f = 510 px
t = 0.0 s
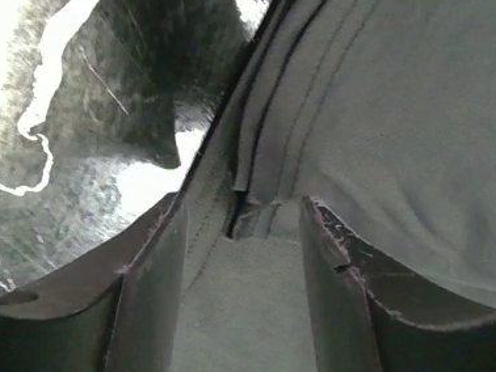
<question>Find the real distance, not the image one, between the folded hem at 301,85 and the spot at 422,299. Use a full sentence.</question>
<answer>The distance of the folded hem at 301,85 from the spot at 422,299 is about 89 mm.</answer>
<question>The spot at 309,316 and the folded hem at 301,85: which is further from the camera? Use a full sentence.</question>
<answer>Between the spot at 309,316 and the folded hem at 301,85, the one lying at greater depth is the spot at 309,316.</answer>
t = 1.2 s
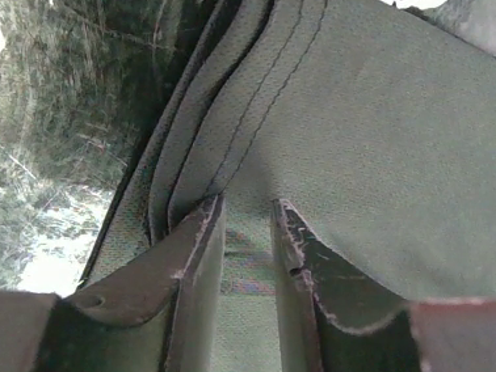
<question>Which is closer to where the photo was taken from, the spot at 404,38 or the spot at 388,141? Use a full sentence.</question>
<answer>When the spot at 404,38 and the spot at 388,141 are compared by distance to the camera, the closer is the spot at 404,38.</answer>
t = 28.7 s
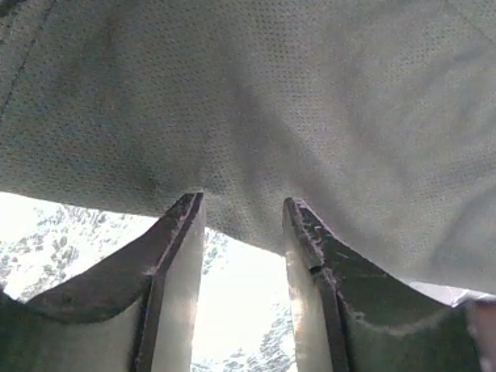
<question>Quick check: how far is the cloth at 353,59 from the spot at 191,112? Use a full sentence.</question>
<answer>The segment joining the cloth at 353,59 and the spot at 191,112 has a length of 46 mm.</answer>
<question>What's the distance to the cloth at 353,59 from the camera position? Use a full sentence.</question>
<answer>The cloth at 353,59 has a depth from the camera of 136 mm.</answer>
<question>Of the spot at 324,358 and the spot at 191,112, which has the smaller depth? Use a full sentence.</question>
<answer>Between the spot at 324,358 and the spot at 191,112, the one more in the foreground is the spot at 324,358.</answer>
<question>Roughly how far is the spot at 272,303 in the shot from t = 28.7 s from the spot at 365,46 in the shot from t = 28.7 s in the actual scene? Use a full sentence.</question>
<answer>In the real scene, the spot at 272,303 in the shot from t = 28.7 s and the spot at 365,46 in the shot from t = 28.7 s are separated by 129 mm, point to point.</answer>
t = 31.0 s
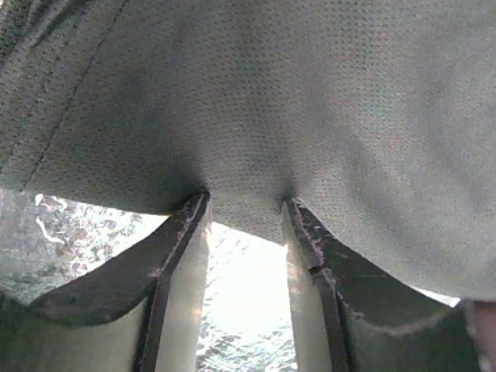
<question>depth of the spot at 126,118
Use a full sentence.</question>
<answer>The estimated depth of the spot at 126,118 from the camera is 121 mm.</answer>
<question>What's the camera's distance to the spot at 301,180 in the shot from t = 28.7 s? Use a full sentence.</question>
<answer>The spot at 301,180 in the shot from t = 28.7 s sits 163 mm from the camera.</answer>
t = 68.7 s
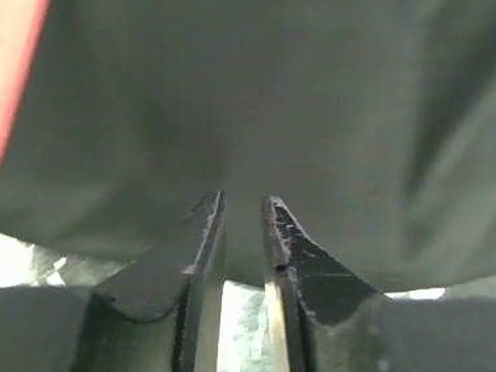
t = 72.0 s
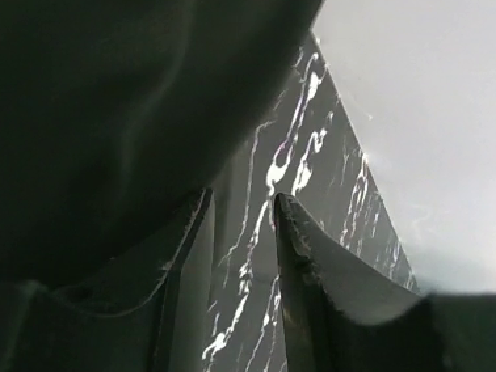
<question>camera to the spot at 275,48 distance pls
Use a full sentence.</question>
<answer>Measured from the camera, the spot at 275,48 is 186 mm away.</answer>
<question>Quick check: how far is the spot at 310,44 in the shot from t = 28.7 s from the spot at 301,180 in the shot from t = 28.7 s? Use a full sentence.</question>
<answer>The spot at 301,180 in the shot from t = 28.7 s lies at a distance from the spot at 310,44 in the shot from t = 28.7 s of about 48 mm.</answer>
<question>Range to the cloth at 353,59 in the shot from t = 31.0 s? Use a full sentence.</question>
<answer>Relative to the camera, the cloth at 353,59 in the shot from t = 31.0 s sits at a depth of 127 mm.</answer>
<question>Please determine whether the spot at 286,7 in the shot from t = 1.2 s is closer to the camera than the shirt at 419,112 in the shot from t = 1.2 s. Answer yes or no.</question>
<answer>yes</answer>
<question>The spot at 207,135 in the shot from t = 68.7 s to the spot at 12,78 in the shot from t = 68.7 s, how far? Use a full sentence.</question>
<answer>As the crow flies, the spot at 207,135 in the shot from t = 68.7 s to the spot at 12,78 in the shot from t = 68.7 s is 75 mm.</answer>
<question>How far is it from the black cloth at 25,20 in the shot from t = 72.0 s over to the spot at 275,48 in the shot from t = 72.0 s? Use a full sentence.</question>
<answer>The spot at 275,48 in the shot from t = 72.0 s lies at a distance from the black cloth at 25,20 in the shot from t = 72.0 s of about 98 mm.</answer>
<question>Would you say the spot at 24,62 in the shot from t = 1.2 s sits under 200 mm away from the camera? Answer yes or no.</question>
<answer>yes</answer>
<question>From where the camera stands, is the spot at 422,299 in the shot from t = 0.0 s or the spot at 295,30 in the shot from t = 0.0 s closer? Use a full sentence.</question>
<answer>In the comparison between the spot at 422,299 in the shot from t = 0.0 s and the spot at 295,30 in the shot from t = 0.0 s, the closer to the camera is the spot at 422,299 in the shot from t = 0.0 s.</answer>
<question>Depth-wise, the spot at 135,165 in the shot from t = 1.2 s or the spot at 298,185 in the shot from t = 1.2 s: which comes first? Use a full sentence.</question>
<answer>The spot at 135,165 in the shot from t = 1.2 s and the spot at 298,185 in the shot from t = 1.2 s differ in depth, and the closer of them is the spot at 135,165 in the shot from t = 1.2 s.</answer>
